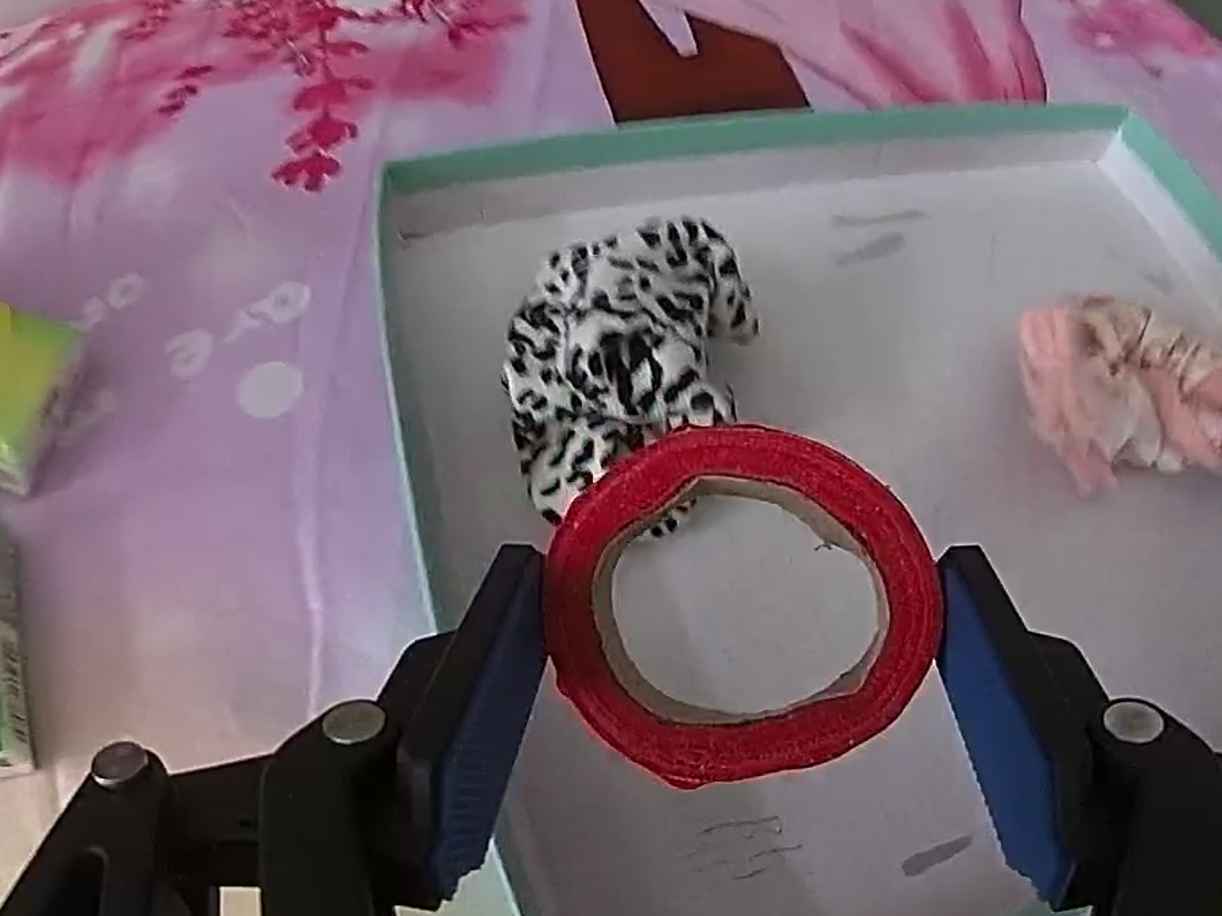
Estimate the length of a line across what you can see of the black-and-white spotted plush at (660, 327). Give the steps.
Actual size ≈ 6.0 cm
Edges: (511, 411), (745, 280)
Apparent size = √((745 - 511)² + (411 - 280)²) = 268 px
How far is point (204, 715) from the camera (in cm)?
14.1
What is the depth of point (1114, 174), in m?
0.321
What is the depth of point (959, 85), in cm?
34.6
